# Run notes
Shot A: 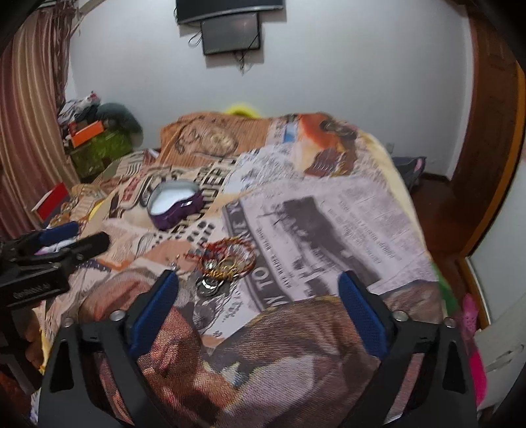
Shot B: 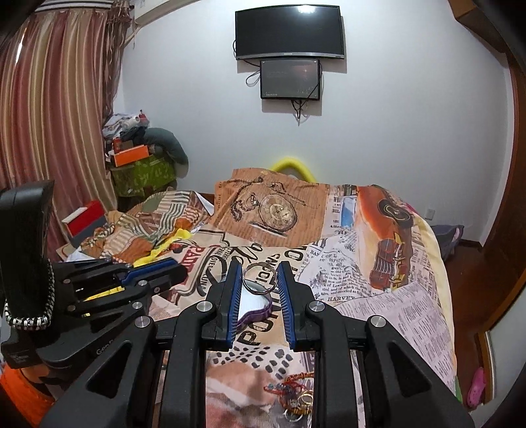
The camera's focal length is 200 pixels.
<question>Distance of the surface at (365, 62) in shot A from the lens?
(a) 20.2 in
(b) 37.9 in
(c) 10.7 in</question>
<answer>(b)</answer>
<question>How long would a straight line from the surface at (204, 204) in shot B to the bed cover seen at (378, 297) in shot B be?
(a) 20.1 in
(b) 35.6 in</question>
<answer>(b)</answer>
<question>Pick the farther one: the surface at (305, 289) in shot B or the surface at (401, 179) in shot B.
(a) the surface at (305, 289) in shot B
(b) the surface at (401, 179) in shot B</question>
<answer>(b)</answer>
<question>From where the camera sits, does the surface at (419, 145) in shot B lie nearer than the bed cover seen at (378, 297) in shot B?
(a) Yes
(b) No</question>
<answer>(b)</answer>
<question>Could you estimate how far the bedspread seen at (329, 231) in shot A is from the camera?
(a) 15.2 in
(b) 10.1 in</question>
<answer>(b)</answer>
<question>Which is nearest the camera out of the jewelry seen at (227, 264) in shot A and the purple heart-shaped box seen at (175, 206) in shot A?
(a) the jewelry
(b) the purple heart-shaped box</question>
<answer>(a)</answer>
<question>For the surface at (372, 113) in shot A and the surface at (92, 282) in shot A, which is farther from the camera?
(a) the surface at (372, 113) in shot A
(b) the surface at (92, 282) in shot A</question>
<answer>(a)</answer>
